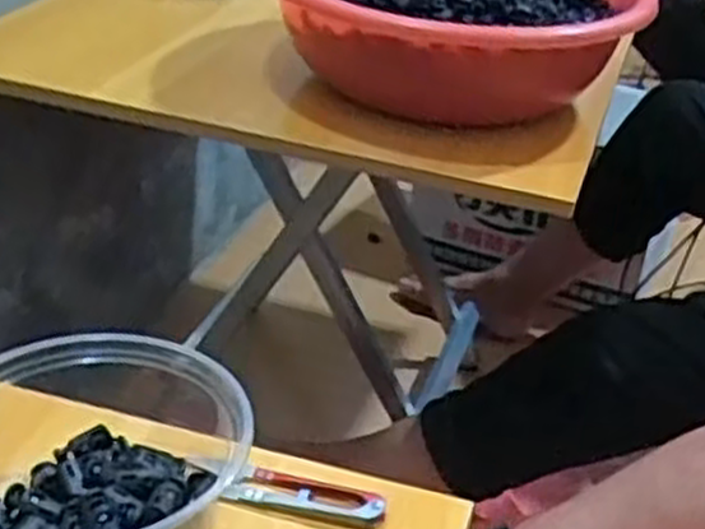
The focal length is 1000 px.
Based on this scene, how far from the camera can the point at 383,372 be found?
117.0 cm

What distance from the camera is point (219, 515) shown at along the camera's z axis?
46.2cm

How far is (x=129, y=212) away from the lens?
130.5cm

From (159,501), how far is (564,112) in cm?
61.3

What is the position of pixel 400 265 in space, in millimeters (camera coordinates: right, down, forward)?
(78, 4, 1555)

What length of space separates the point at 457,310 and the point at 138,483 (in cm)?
97.1

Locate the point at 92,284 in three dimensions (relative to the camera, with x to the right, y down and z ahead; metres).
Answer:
(-0.307, 0.027, 1.221)

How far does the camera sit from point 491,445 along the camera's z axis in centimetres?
97.8

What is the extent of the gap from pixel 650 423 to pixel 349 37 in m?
0.462

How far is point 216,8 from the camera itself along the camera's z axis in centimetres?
111.6

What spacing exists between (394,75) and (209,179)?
760 mm

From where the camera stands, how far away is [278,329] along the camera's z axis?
1.466 meters

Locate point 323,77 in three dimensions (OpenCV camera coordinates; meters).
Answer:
(-0.024, -0.164, 0.898)

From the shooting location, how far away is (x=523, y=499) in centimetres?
109.1

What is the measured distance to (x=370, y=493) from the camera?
1.555ft

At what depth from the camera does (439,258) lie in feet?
5.359

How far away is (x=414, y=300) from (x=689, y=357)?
0.623 m
